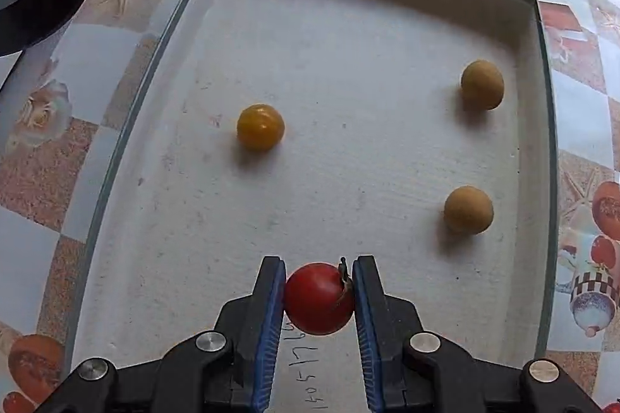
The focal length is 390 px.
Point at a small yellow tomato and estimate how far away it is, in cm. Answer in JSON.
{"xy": [260, 125], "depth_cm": 17.6}
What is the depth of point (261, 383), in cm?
7.1
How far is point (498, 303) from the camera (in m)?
0.182
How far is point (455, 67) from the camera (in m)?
0.222
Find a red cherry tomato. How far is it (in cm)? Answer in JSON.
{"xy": [316, 299], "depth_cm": 10.8}
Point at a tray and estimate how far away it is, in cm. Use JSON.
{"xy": [352, 33], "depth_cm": 22.0}
